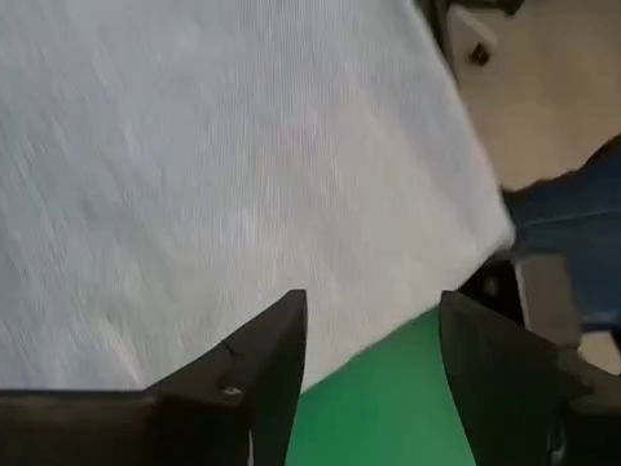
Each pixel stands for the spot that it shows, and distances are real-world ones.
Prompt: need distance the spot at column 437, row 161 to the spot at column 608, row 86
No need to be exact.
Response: 62 inches

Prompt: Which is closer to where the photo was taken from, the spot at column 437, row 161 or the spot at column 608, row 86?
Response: the spot at column 437, row 161

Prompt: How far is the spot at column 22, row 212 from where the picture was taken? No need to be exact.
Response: 8 inches

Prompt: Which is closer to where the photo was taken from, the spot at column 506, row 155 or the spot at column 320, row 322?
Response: the spot at column 320, row 322

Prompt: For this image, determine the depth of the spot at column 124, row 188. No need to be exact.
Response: 9 inches

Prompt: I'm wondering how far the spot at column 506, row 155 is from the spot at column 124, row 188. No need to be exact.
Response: 51 inches

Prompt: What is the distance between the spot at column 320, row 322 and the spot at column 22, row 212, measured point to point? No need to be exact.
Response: 6 inches

